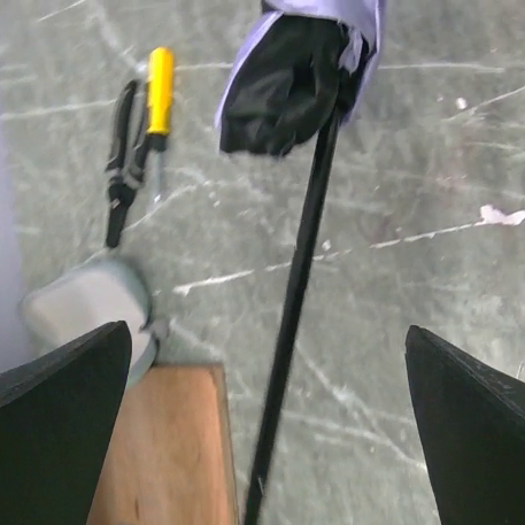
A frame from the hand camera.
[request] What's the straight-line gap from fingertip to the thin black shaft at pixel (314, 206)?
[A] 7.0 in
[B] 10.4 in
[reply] [B]
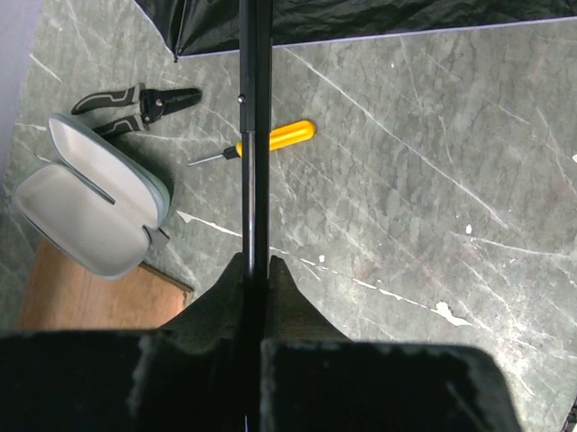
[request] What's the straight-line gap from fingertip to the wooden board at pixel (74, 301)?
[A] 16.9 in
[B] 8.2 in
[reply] [A]
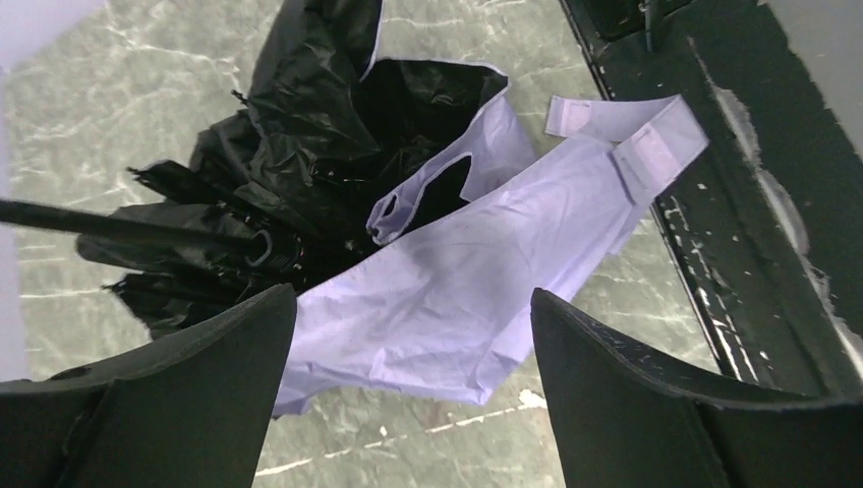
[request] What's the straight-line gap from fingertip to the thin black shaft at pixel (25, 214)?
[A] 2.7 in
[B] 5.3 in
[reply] [B]
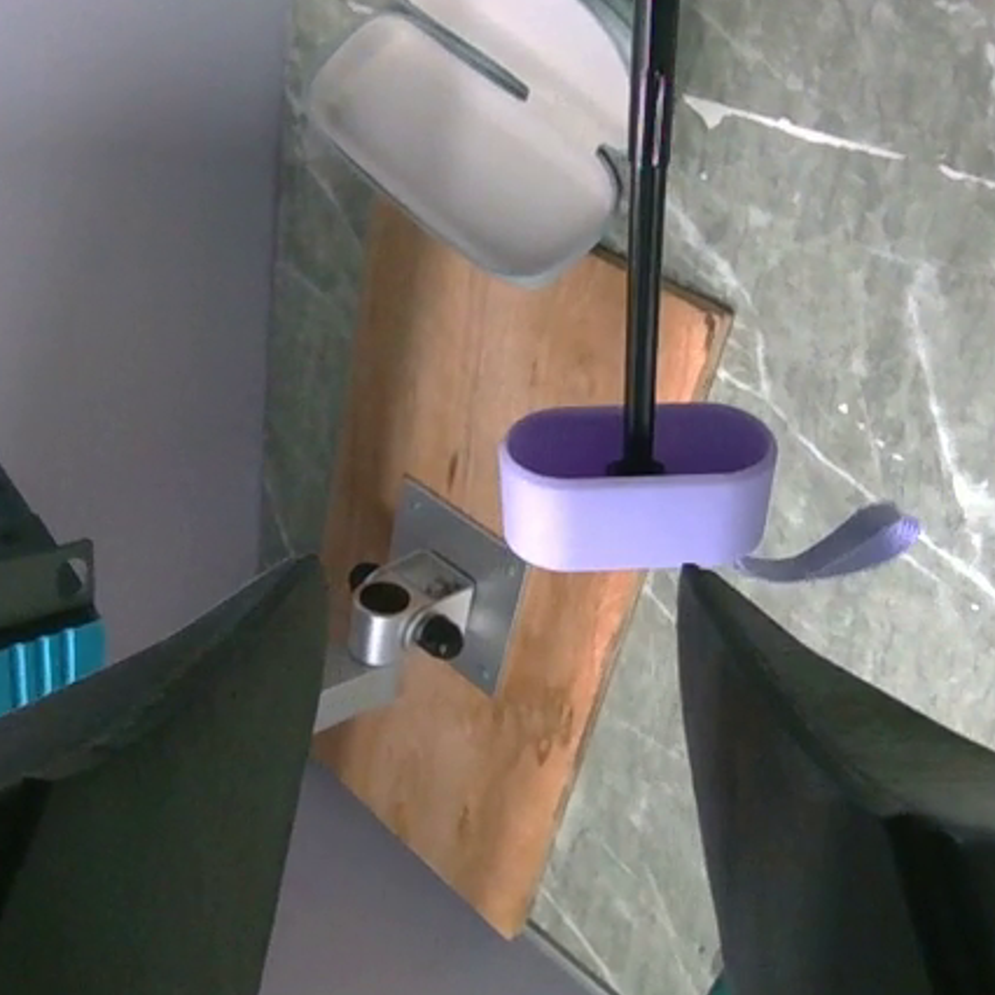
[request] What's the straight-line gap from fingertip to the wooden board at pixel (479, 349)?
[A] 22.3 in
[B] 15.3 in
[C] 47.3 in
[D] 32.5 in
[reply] [B]
